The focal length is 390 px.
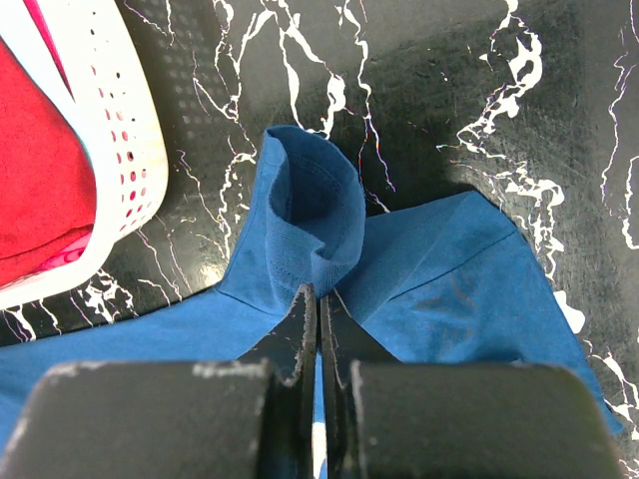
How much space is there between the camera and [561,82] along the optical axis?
207 millimetres

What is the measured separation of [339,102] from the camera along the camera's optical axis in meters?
0.240

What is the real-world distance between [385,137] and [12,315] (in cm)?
38.4

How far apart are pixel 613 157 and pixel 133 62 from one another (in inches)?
11.52

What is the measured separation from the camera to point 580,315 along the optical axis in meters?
0.237

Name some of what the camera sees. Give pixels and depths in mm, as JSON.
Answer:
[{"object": "basket", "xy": [131, 131], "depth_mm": 230}]

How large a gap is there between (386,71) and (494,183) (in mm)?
91

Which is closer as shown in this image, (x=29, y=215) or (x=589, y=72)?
(x=589, y=72)

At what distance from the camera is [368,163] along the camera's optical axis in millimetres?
245

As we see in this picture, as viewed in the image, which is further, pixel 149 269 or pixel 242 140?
pixel 149 269

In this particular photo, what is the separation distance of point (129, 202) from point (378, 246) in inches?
5.91

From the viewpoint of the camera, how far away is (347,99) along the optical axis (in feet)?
0.782

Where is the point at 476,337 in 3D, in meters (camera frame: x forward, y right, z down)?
(0.250, 0.099, 0.060)

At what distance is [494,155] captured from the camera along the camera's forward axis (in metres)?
0.225

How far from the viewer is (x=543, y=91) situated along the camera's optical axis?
0.211 meters

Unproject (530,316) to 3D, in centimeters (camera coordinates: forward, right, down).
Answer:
(24.1, 12.8, 4.5)

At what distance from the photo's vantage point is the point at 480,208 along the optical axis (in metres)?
0.232
